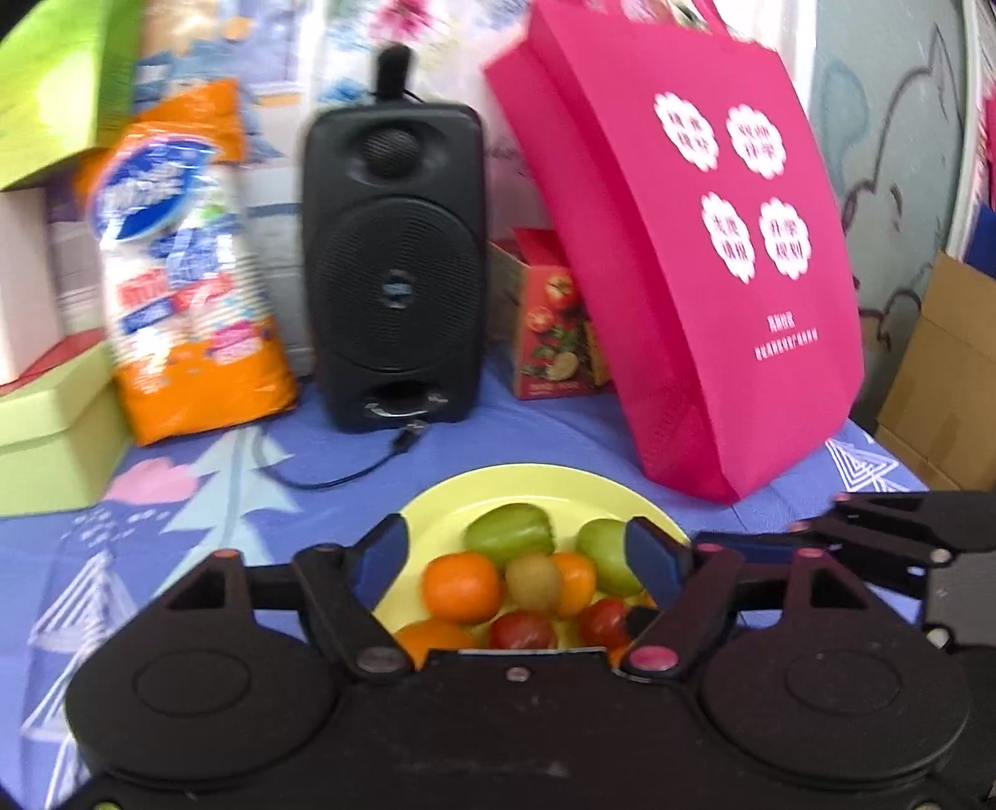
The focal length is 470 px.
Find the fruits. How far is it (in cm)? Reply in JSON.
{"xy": [530, 580], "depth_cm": 20.5}
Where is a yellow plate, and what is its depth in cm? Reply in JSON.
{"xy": [561, 483], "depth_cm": 29.1}
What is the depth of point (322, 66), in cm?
27.7
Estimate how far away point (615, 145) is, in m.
0.258
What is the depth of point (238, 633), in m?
0.057
